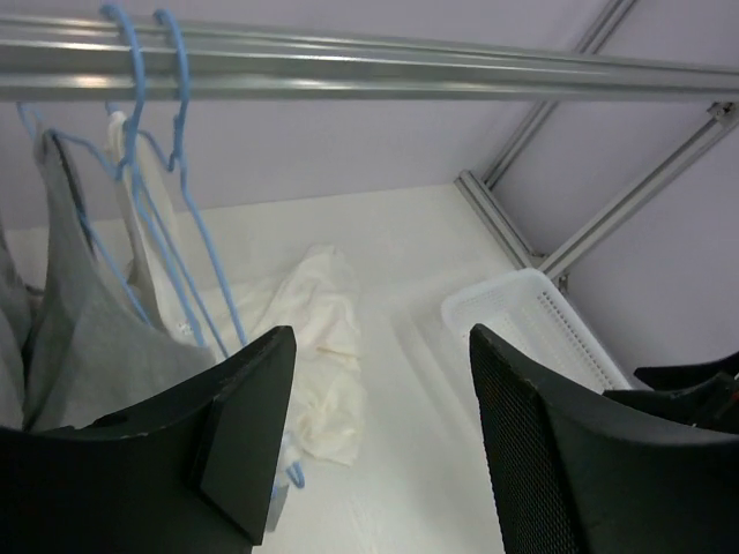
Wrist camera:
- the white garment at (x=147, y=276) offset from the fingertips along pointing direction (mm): 186
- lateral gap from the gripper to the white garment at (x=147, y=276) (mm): left: 215
